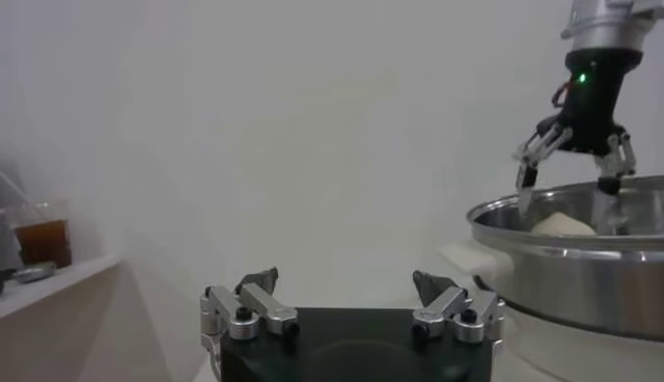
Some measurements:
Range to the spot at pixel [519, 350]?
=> Depth: 325 mm.
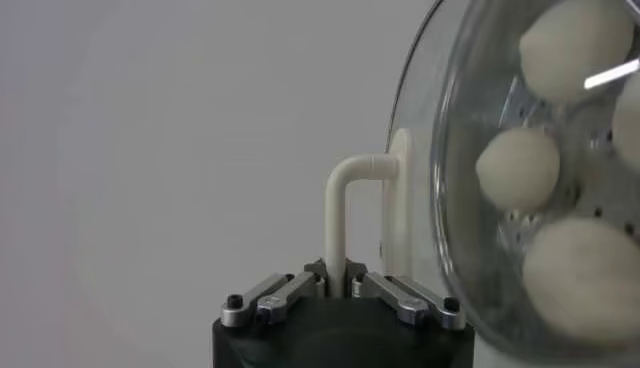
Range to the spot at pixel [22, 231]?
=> Depth: 523 mm.
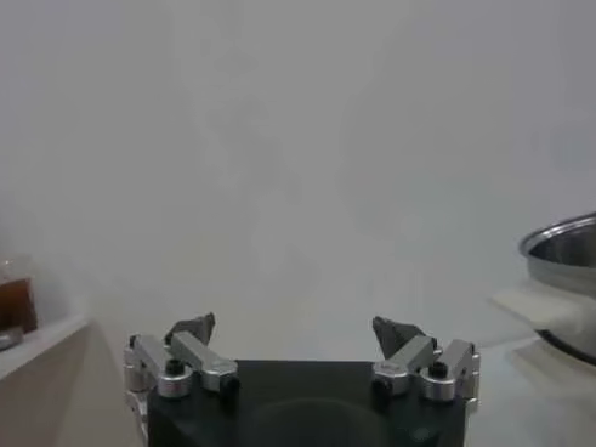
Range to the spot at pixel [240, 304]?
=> Depth: 663 mm.
